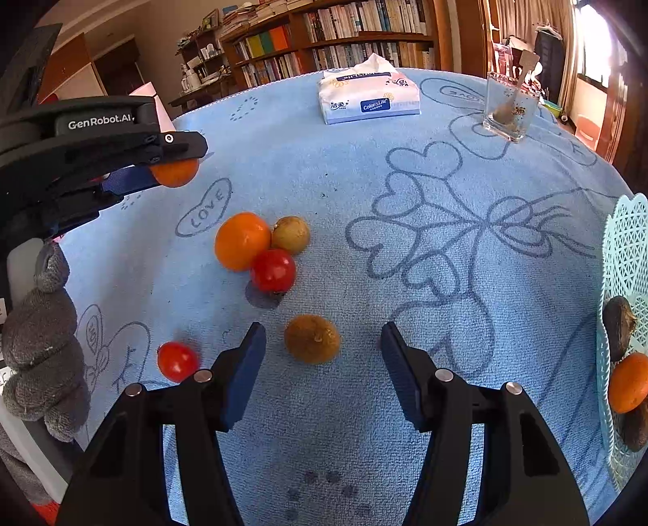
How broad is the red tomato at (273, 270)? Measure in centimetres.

2.8 centimeters

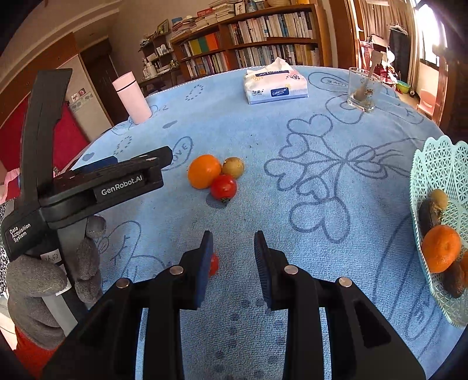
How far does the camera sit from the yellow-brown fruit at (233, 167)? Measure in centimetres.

19.7 centimeters

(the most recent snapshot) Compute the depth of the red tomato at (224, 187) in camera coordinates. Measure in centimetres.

18.4 centimeters

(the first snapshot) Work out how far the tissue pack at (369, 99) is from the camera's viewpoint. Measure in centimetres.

24.5 centimeters

